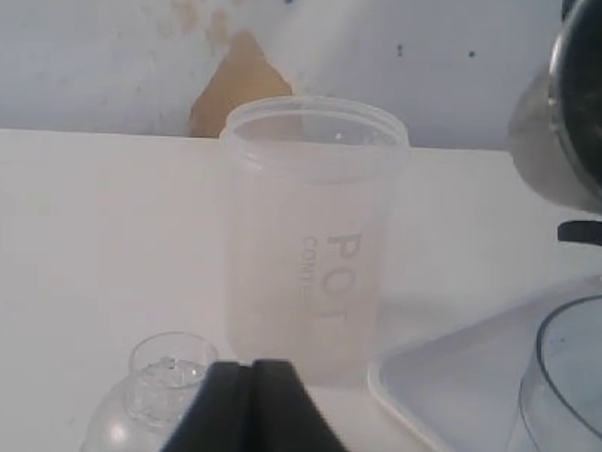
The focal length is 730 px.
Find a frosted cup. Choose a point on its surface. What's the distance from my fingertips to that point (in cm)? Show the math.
Where the fingertips would meet: pixel (247, 401), depth: about 12.0 cm
Frosted cup: pixel (315, 165), depth: about 34.9 cm
Ahead = object depth - fingertip depth = 34.9 - 12.0 = 22.9 cm
Right of the fingertips: about 3.5 cm
Down from the fingertips: about -5.2 cm
Straight-line distance = sqrt(ahead^2 + right^2 + down^2) = sqrt(22.9^2 + 3.5^2 + (-5.2)^2) = 23.7 cm
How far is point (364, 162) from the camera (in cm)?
35.3
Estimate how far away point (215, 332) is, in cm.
43.9
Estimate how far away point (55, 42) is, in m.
0.683
